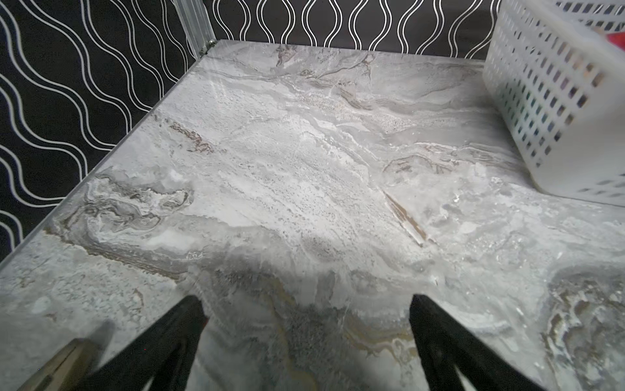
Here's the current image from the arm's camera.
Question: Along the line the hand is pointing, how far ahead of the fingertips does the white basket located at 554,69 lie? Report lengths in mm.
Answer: approximately 126 mm

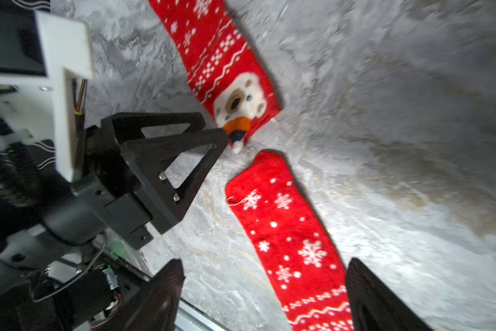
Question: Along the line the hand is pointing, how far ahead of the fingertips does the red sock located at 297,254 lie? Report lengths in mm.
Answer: approximately 72 mm

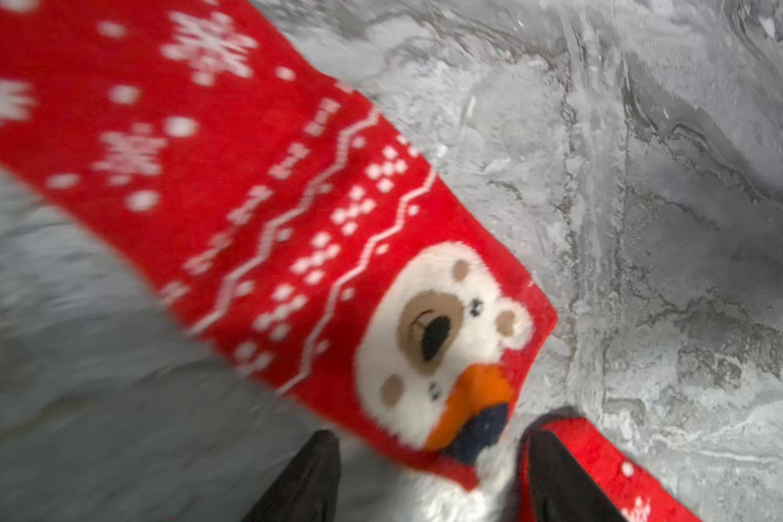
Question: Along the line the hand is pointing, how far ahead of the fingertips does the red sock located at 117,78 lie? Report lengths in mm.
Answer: approximately 46 mm

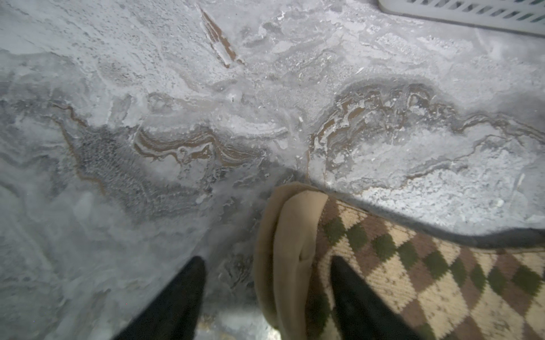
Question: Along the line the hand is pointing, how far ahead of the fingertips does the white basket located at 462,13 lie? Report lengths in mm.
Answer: approximately 111 mm

